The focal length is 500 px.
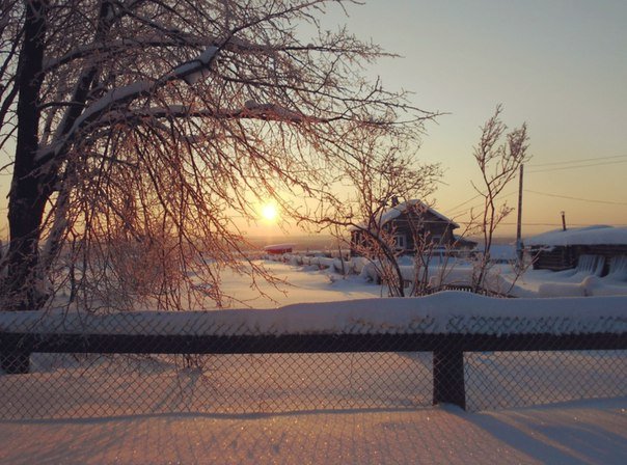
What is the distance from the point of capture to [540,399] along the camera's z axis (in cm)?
473

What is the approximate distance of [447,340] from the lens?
139 inches

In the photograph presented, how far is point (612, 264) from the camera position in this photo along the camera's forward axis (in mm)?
19984

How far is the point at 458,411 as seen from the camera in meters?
3.65

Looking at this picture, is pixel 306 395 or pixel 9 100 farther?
pixel 9 100

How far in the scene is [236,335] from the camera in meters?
3.38

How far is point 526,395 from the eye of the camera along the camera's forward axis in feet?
15.8

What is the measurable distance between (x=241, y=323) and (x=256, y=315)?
0.12 m

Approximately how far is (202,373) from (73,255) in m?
1.58

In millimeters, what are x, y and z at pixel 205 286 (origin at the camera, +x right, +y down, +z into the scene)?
(-1167, 586, 5340)

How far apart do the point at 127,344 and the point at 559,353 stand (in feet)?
21.5

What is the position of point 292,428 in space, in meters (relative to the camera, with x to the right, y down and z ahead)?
(-0.14, 1.32, 3.36)

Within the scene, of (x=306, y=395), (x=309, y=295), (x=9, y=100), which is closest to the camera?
(x=306, y=395)

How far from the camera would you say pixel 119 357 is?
17.1 ft

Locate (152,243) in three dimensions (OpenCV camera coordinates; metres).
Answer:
(-1.58, 0.11, 4.86)

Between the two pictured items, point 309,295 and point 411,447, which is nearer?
point 411,447

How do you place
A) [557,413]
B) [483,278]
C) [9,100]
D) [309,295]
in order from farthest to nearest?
[309,295], [483,278], [9,100], [557,413]

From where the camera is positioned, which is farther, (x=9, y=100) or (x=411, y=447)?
(x=9, y=100)

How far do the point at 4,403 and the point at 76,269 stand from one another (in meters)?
1.23

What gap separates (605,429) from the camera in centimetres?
339

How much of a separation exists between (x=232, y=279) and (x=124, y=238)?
22562 millimetres

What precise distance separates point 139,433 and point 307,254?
48349 mm

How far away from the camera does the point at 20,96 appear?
6066mm
